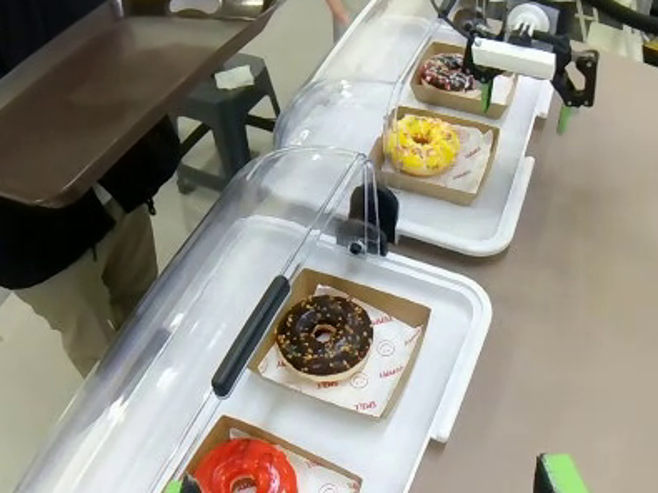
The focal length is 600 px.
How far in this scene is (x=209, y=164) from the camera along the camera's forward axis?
85.73 inches

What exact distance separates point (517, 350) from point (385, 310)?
15.0 centimetres

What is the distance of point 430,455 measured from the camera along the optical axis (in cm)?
53.8

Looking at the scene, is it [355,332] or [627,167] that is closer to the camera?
[355,332]

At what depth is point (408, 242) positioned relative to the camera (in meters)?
0.715

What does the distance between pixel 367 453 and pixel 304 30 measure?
100.93 inches

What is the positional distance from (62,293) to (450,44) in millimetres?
742

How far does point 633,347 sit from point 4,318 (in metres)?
1.765

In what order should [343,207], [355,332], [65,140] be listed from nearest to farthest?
[65,140] < [355,332] < [343,207]

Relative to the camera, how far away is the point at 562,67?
0.542 metres

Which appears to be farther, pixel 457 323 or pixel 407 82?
pixel 407 82

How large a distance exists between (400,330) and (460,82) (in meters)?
0.458

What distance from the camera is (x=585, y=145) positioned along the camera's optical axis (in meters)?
0.872

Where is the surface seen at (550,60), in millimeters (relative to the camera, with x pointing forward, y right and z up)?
(518, 204, 174)

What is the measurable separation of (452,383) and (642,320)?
274 mm

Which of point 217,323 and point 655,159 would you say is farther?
point 655,159

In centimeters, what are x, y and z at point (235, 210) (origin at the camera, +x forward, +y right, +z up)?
(72.0, -11.1, 4.4)

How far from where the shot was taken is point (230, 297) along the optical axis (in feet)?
2.094

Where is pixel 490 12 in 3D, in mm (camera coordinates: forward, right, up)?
(563, 161, 236)

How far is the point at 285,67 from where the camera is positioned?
8.316ft

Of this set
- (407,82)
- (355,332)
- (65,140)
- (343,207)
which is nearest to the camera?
(65,140)

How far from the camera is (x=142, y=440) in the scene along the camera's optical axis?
0.523m

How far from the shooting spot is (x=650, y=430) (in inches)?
22.03
